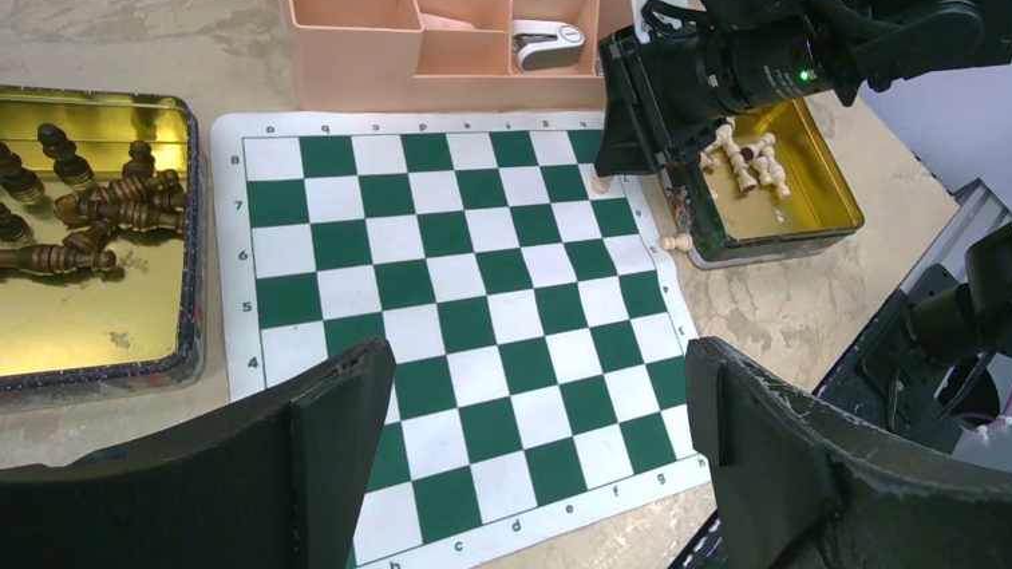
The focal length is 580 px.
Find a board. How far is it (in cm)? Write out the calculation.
Position in the image: (419, 230)
Endpoints: (226, 350), (689, 313)
Apparent size = √((689 − 226)² + (350 − 313)²) = 464 px
True size ≈ 33.4 cm
Depth = focal length × true size / apparent size = 580 × 33.4 / 464 = 41.8 cm
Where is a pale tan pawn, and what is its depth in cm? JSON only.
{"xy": [679, 241], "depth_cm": 50.3}
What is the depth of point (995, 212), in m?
0.719
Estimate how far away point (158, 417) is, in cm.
31.8
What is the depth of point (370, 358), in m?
0.129
